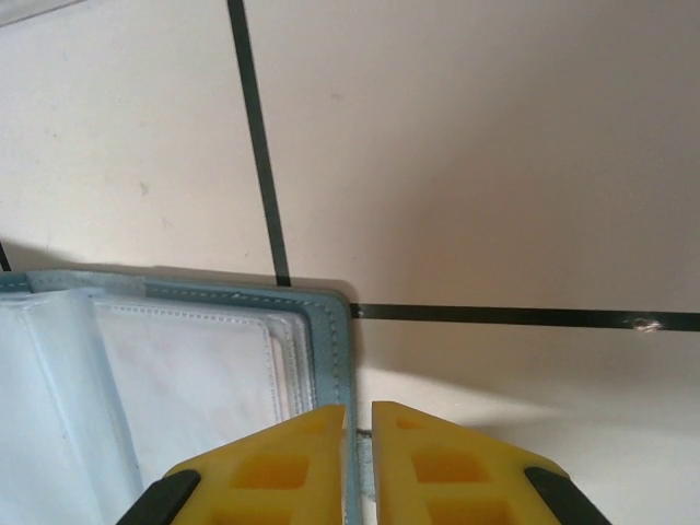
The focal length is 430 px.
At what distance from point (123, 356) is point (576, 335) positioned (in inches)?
4.55

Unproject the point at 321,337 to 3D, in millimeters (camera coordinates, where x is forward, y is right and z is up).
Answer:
(105, -7, -17)

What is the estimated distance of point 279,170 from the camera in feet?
0.315

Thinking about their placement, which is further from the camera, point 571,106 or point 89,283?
point 89,283

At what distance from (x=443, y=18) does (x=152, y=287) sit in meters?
0.097

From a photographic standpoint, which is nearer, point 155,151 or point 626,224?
point 626,224

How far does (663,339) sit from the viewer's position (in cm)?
8.3

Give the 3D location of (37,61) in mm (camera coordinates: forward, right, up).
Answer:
(106, -77, 51)

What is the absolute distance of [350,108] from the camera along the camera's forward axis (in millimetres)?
87

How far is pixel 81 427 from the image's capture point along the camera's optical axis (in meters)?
0.139

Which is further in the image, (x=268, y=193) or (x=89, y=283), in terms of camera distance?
(x=89, y=283)

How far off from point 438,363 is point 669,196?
0.056 metres

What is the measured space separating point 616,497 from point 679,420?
0.081 feet

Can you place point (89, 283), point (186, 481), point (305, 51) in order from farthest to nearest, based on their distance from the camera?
point (89, 283) → point (305, 51) → point (186, 481)

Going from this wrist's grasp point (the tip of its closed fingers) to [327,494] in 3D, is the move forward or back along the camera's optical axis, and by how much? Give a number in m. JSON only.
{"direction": "back", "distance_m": 0.035}

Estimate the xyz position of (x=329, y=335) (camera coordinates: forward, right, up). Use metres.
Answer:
(0.104, -0.005, -0.016)

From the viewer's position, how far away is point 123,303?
0.382 ft

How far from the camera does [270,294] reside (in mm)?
106

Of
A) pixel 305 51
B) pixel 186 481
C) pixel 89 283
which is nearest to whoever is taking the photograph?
pixel 186 481

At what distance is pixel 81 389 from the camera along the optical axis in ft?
0.435

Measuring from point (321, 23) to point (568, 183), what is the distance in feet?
0.183

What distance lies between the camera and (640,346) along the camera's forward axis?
8.5cm

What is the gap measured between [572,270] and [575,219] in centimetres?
1.0

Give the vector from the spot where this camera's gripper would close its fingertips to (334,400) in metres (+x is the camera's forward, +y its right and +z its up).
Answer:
(0.017, -0.006, 0.000)

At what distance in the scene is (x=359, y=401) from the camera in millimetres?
112

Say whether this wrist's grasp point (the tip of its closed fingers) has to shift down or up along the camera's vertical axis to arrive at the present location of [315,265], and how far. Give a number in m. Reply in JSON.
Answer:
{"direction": "up", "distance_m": 0.035}

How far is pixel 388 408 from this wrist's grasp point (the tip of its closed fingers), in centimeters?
1.2
